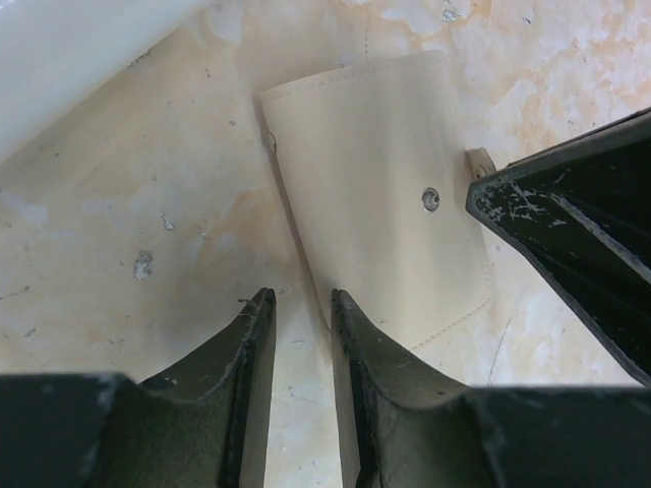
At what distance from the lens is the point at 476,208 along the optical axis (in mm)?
151

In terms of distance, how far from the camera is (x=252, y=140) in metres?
0.15

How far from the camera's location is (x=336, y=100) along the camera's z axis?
0.15 meters

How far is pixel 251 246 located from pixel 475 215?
7.8 centimetres

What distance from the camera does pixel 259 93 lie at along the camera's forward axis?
15.3 centimetres

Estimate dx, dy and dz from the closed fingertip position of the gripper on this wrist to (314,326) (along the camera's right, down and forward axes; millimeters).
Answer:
(4, 12, 15)

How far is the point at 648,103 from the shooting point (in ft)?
0.98

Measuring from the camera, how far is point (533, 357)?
0.23 metres

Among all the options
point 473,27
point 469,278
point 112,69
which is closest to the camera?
point 112,69

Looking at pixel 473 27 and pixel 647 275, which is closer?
pixel 647 275

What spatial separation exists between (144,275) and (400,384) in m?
0.09

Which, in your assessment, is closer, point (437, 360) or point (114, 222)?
point (114, 222)

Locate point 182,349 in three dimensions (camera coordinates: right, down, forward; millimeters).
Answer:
(-46, 34, 139)

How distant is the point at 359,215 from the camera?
15.6 cm

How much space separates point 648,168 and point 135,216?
134 mm

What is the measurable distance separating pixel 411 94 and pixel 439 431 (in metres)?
0.14

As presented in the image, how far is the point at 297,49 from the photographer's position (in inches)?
6.32

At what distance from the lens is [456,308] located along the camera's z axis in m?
0.19

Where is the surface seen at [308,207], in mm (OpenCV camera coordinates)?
(-6, -12, 151)

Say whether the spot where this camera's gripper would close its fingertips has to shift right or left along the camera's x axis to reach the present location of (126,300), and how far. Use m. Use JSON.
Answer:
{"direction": "left", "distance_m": 0.052}

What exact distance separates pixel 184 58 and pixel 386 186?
0.264 ft

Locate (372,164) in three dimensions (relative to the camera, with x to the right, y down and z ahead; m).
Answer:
(0.017, -0.028, 0.158)

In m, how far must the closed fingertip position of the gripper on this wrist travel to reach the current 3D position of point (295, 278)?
0.01

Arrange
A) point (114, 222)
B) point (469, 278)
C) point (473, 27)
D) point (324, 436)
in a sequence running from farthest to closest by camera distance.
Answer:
1. point (473, 27)
2. point (469, 278)
3. point (324, 436)
4. point (114, 222)

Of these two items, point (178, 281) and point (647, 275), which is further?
point (178, 281)

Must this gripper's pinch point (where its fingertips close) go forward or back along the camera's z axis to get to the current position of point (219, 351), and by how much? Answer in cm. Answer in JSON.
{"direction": "back", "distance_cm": 5.6}

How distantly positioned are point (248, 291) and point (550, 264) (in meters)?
0.10
